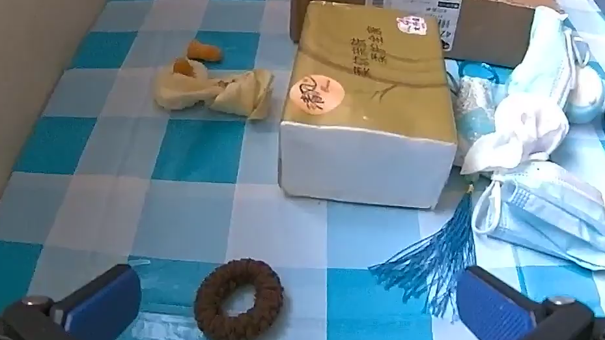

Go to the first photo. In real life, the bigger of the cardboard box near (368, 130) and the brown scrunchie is the cardboard box.
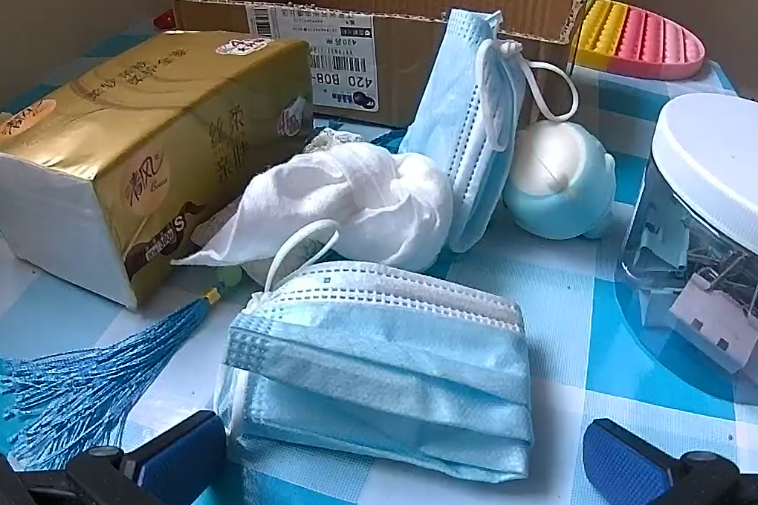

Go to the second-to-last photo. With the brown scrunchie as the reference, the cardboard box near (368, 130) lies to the right in the picture.
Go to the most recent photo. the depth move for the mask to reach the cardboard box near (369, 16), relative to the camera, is farther
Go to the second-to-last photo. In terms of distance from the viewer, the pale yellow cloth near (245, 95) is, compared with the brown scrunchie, farther.
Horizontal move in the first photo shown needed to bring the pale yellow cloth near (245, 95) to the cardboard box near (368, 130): right.
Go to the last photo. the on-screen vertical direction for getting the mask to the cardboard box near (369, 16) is up
